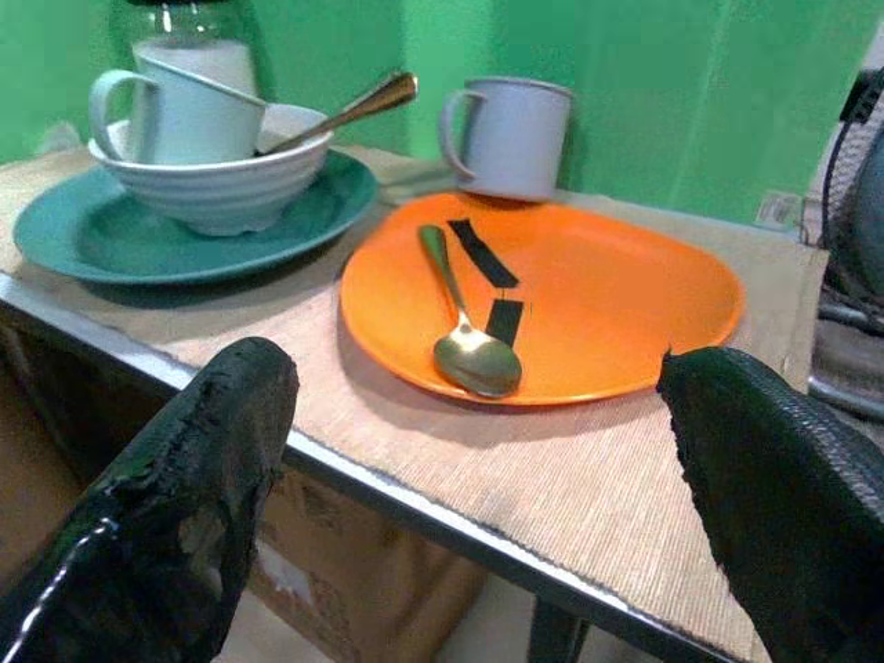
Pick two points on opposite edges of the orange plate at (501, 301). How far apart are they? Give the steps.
Physical size ~ 20.7 cm
Edges: (338, 285), (737, 326)
Size in the image = sqrt((737 - 338)**2 + (326 - 285)**2) = 401 px
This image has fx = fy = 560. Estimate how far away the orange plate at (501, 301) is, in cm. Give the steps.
Depth = focal length * physical size / size in the image = 560 * 20.7 / 401 = 28.9 cm
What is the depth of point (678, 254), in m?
0.342
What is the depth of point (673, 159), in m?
0.405
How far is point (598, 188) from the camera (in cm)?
44.4
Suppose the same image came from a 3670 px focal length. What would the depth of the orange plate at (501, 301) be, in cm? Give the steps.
Depth = focal length * physical size / size in the image = 3670 * 20.7 / 401 = 189.4 cm
